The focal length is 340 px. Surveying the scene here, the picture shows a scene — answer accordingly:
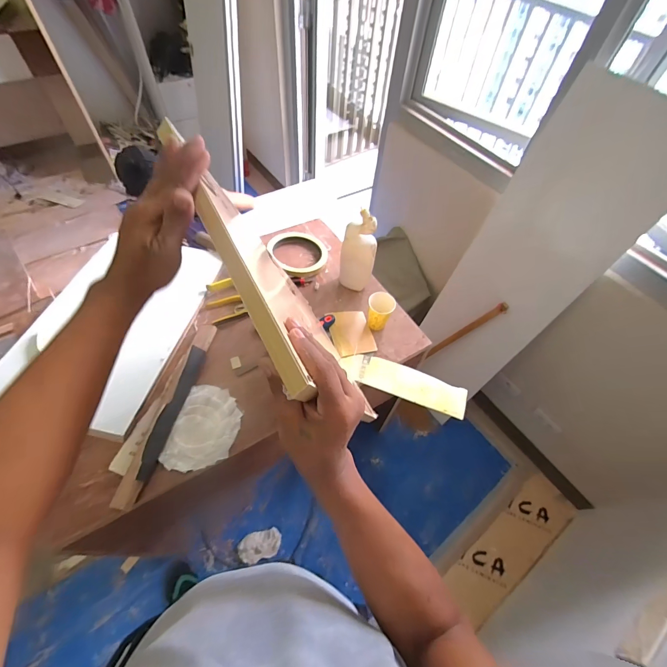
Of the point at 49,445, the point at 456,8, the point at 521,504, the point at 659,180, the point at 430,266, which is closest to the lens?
the point at 49,445

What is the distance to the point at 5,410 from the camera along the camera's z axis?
282 mm

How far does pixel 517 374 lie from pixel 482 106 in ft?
6.034

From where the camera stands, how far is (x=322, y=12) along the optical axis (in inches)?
67.59

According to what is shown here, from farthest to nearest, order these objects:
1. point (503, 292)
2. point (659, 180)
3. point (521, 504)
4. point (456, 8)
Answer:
1. point (456, 8)
2. point (521, 504)
3. point (503, 292)
4. point (659, 180)

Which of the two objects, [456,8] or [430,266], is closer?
[430,266]

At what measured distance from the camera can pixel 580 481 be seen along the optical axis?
1273 millimetres

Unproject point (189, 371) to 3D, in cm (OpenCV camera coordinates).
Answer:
(-34.4, 9.0, 80.3)

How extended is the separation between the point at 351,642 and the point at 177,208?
41.8 cm

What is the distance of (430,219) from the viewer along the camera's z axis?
5.043 feet

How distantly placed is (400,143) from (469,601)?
69.87 inches

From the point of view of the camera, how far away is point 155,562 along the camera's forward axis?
4.108 ft

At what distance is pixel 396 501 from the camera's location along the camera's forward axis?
1.401m

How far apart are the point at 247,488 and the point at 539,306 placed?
1.273 metres

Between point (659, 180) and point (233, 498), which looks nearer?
point (659, 180)

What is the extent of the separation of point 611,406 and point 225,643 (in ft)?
4.031

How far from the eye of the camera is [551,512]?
4.446 ft

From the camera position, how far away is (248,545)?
1243 millimetres

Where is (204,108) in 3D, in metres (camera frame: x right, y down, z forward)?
(-0.805, -1.402, 2.100)

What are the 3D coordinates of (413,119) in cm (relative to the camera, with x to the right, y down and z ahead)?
(31.7, -84.2, 132.9)

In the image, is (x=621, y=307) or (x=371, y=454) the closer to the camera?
(x=621, y=307)

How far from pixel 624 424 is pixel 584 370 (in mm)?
186

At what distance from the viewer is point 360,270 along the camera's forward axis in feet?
3.154
